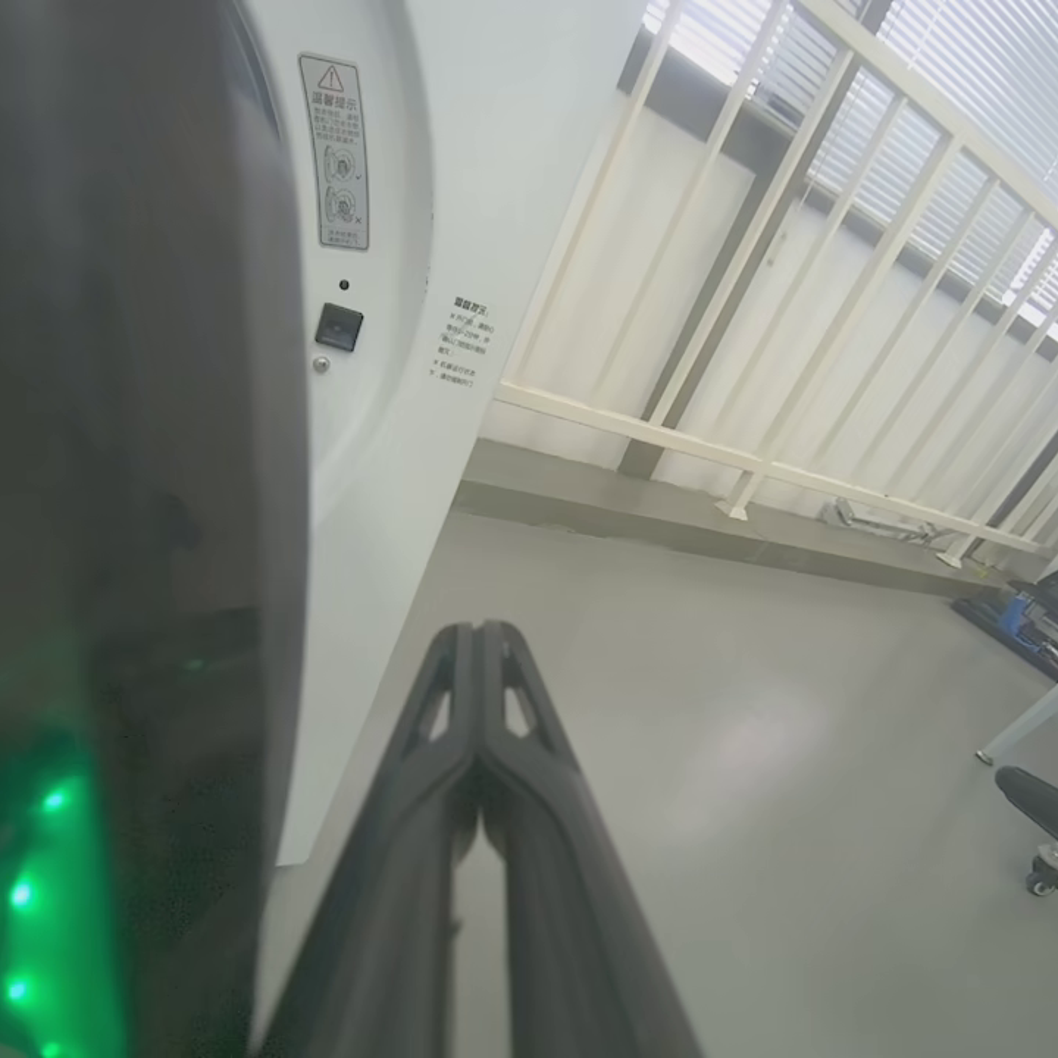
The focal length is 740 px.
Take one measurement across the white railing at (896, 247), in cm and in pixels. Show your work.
Actual size ≈ 76.5 cm
Opposite edges: (779, 483), (963, 115)
Size in pixels = sqrt((963 - 779)^2 + (483 - 115)^2) = 411 px
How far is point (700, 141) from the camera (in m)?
1.25
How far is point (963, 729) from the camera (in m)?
1.33
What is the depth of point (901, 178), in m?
1.34
